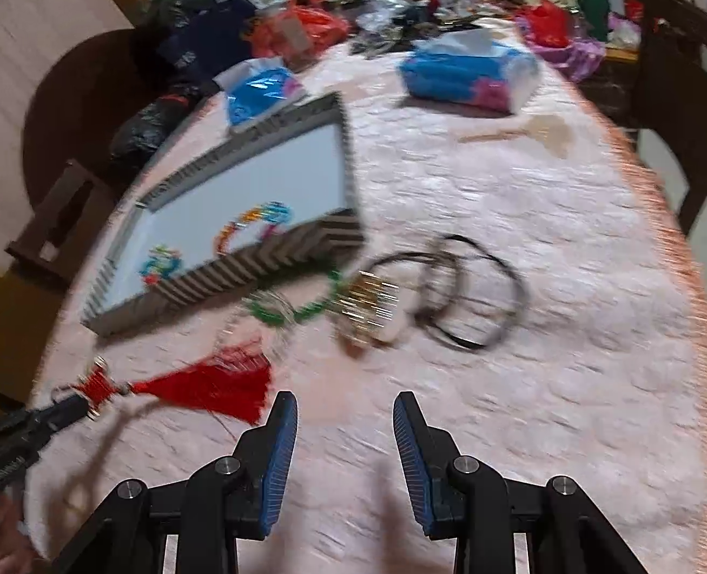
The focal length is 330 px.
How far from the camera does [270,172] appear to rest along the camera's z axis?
0.34 m

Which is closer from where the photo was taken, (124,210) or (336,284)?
(336,284)

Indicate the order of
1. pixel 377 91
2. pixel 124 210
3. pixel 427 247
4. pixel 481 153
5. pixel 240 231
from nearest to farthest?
pixel 427 247 → pixel 481 153 → pixel 240 231 → pixel 377 91 → pixel 124 210

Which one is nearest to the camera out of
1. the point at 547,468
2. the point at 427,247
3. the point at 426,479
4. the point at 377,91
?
the point at 426,479

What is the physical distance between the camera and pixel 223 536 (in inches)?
1.82

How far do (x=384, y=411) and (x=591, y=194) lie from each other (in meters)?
0.21

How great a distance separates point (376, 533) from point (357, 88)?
0.50 metres

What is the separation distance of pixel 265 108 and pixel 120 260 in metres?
0.31

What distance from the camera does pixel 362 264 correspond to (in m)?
0.22

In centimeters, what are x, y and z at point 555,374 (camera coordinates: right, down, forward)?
(10.1, 4.1, 14.1)

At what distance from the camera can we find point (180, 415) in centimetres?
20.7

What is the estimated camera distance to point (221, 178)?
0.39 m

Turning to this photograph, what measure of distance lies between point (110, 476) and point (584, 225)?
16.39 inches

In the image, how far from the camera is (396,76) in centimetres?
40.7

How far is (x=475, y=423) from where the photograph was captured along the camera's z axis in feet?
0.47

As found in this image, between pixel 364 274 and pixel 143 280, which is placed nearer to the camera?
pixel 364 274

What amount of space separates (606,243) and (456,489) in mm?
187

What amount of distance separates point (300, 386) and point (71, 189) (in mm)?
1063

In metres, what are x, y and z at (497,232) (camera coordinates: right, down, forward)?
(0.093, -0.036, 0.200)

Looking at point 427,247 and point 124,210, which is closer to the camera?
point 427,247

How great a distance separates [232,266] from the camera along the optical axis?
0.770ft

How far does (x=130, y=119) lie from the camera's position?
79.7 centimetres

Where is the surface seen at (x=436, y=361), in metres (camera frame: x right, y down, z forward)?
(0.044, 0.038, 0.169)
